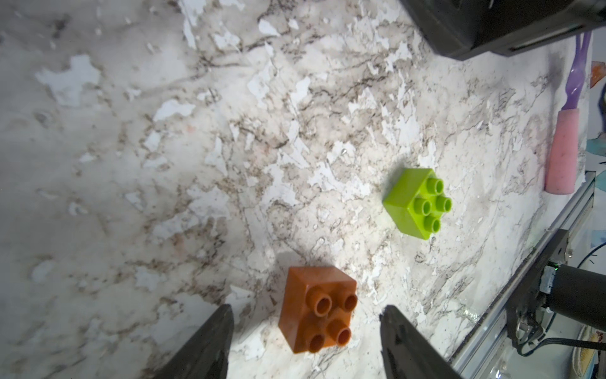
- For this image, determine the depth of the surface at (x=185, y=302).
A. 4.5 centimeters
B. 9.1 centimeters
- B
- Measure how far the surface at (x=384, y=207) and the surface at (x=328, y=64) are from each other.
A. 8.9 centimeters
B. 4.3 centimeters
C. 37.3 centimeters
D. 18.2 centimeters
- A
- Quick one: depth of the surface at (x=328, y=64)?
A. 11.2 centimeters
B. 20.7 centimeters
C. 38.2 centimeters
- A
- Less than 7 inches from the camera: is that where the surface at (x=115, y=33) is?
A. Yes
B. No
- A
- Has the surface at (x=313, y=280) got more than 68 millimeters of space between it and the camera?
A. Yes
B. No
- A
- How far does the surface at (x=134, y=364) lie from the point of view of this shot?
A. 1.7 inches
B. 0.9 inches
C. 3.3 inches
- C
